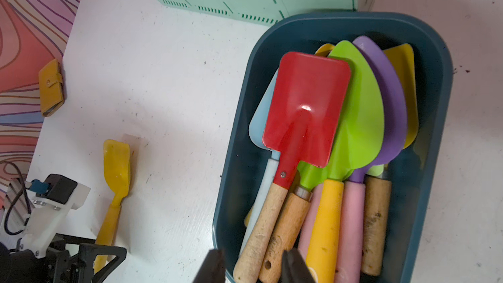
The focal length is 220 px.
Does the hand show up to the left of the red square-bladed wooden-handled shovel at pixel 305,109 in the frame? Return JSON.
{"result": true}

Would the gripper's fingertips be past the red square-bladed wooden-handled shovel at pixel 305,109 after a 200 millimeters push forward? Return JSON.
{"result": true}

